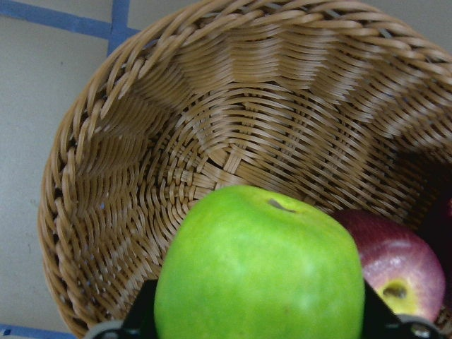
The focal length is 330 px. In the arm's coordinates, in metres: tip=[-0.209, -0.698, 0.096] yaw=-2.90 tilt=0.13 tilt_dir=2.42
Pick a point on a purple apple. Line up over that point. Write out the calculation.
Purple apple: pixel (402, 268)
Spot straight below the gripper: (235, 225)
Error right in the picture ≈ 0.089 m
Error up in the picture ≈ -0.006 m
Picture right, in the arm's axes = (cos(yaw), sin(yaw)) = (cos(-2.90), sin(-2.90)) = (-0.971, -0.239)
Picture up, in the arm's axes = (-sin(yaw), cos(yaw)) = (0.239, -0.971)
Move = error right × picture right + error up × picture up = 0.089 × (-0.971, -0.239) + (-0.006) × (0.239, -0.971) = (-0.088, -0.015) m
New position = tip + move = (-0.209, -0.698) + (-0.088, -0.015) = (-0.297, -0.713) m
Length of the move = √((-0.088)² + (-0.015)²) = 0.089 m
Lined up already (within 0.02 m)? 0.089 ≥ 0.02, so no
